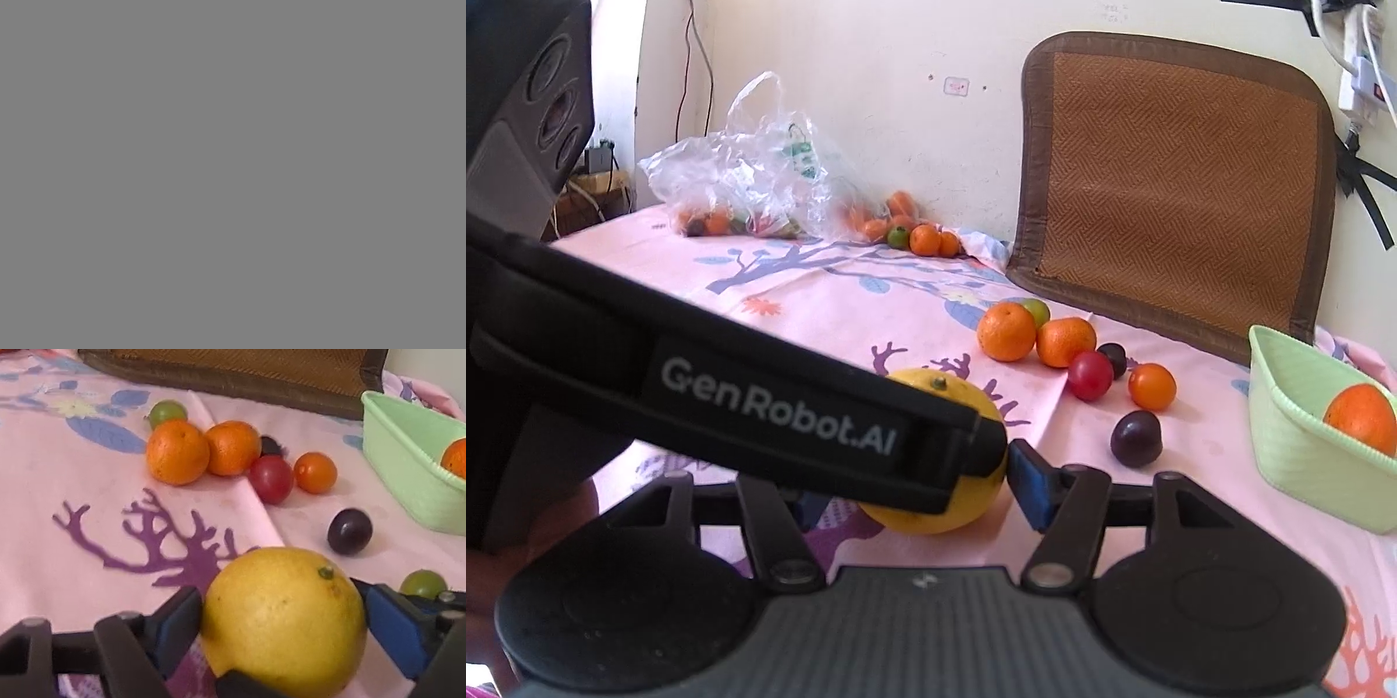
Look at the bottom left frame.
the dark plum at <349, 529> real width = 2.9 centimetres.
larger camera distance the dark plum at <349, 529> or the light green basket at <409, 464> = The light green basket.
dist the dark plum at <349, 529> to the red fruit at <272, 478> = 5.8 centimetres.
